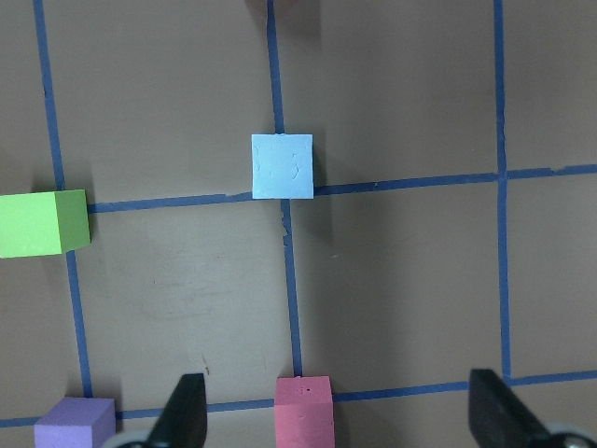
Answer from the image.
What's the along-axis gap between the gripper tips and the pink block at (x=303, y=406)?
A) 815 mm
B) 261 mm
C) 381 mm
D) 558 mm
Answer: B
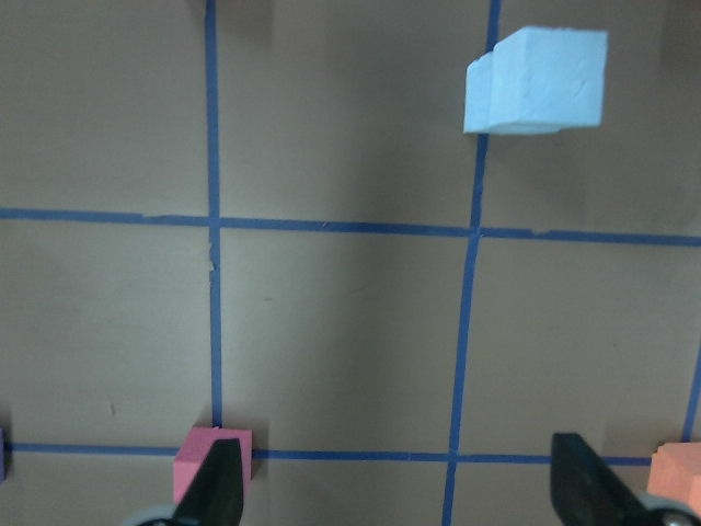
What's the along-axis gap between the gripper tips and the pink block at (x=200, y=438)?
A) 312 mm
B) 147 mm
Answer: A
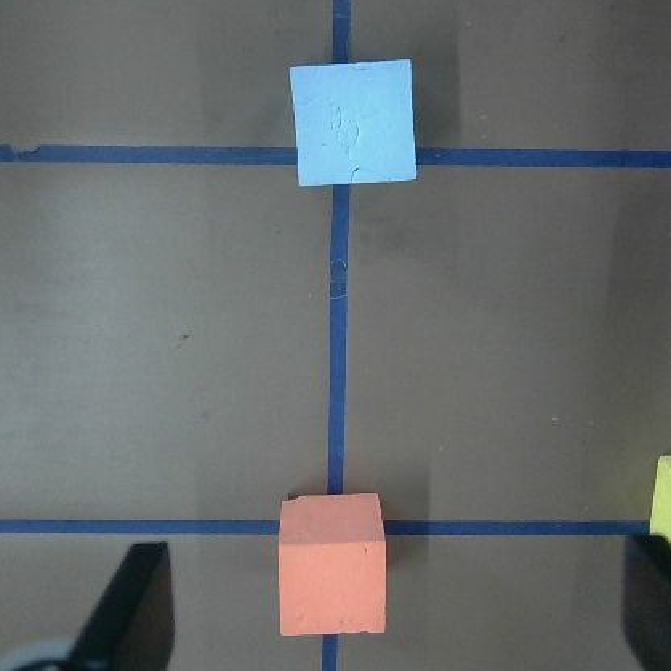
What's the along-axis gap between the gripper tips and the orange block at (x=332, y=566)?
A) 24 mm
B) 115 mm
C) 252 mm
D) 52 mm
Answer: C
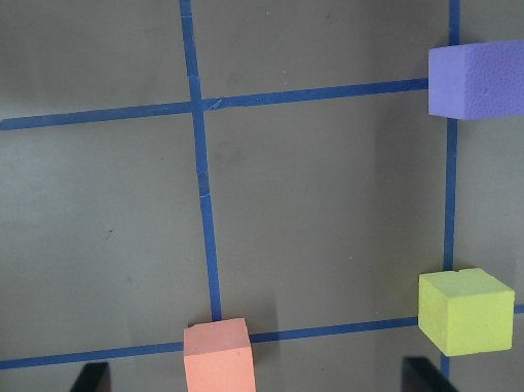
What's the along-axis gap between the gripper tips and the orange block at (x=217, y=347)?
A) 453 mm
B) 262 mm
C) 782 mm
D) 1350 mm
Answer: B
